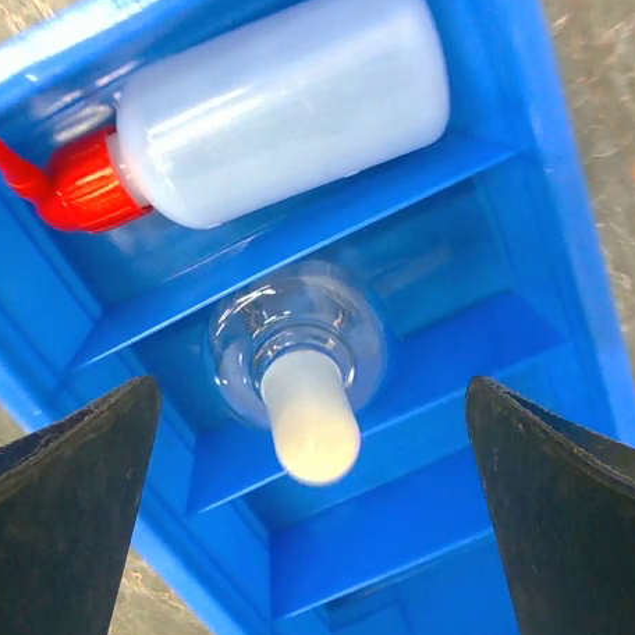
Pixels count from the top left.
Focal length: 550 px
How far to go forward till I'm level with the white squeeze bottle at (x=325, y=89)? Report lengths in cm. 8.4 cm
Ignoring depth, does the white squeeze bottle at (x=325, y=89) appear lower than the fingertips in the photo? no
